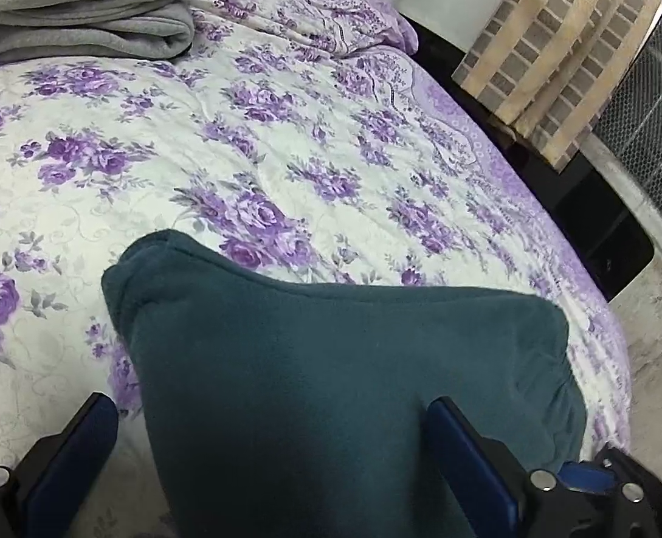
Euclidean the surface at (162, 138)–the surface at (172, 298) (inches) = 5
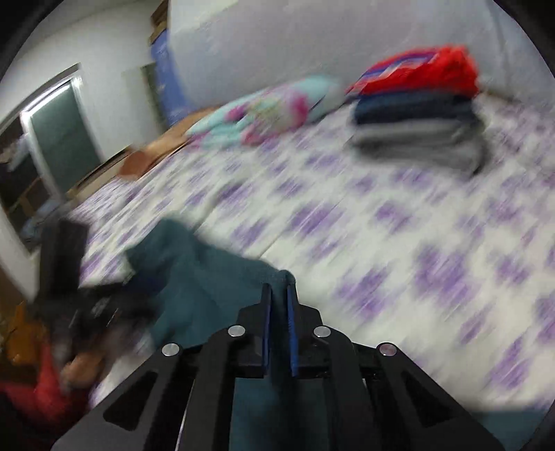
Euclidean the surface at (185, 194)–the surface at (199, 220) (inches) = 5
